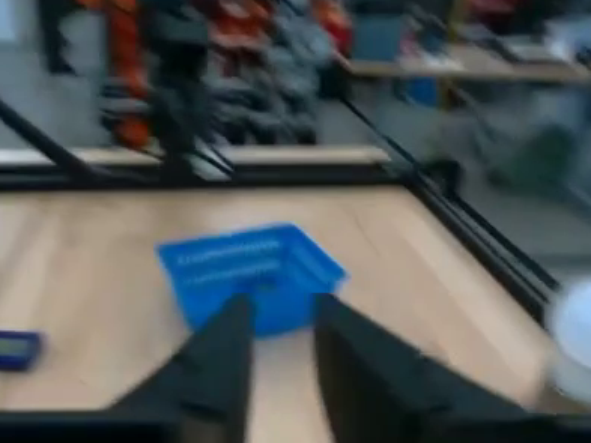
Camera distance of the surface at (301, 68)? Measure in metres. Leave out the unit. 2.13
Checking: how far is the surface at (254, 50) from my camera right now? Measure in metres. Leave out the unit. 2.06
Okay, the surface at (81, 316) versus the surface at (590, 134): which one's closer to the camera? surface at (81, 316)
